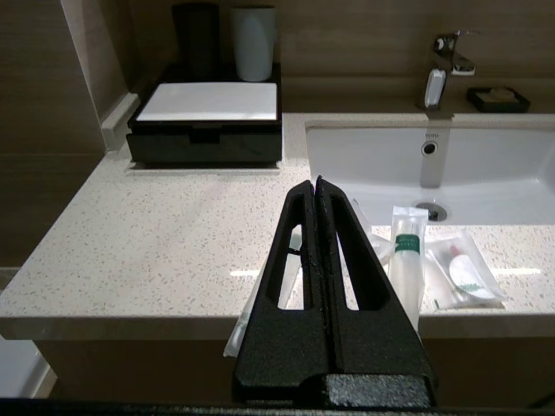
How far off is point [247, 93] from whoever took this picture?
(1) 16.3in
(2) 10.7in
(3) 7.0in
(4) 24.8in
4
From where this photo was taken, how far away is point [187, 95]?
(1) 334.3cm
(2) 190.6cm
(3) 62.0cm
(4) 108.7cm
3
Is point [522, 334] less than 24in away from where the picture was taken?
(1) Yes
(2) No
1
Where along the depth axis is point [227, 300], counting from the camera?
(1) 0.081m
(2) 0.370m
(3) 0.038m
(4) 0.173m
2
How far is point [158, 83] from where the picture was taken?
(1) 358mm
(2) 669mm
2
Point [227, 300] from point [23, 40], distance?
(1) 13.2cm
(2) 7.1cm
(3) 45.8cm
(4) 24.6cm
3
